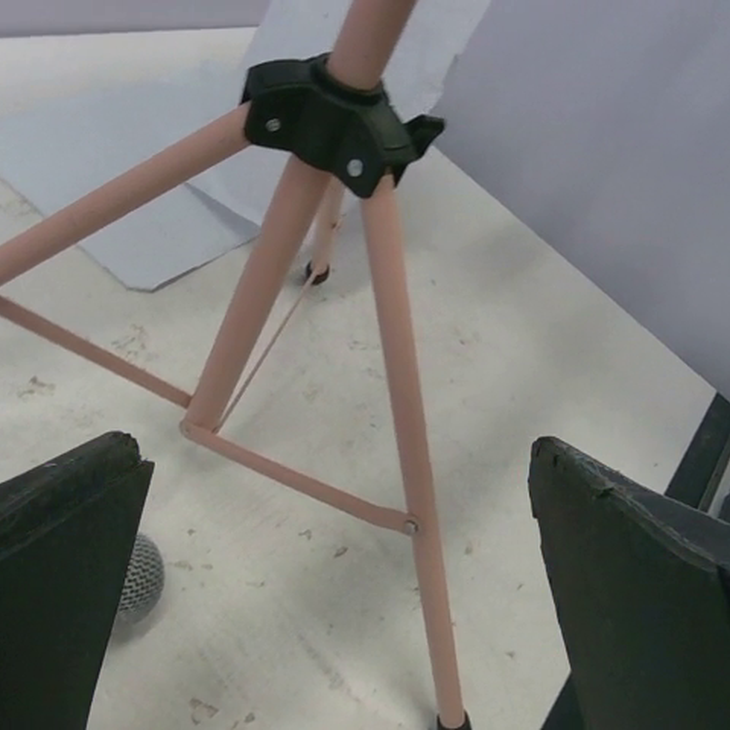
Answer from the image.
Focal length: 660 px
**Question:** Is the horizontal gap from the microphone @ column 146, row 574 to the left edge bigger than half the image width?
**Answer:** No.

**Question:** From the camera's view, which way, left or right, would the gripper need to slide to meet the pink leg tube @ column 218, row 140?
**Answer:** Left.

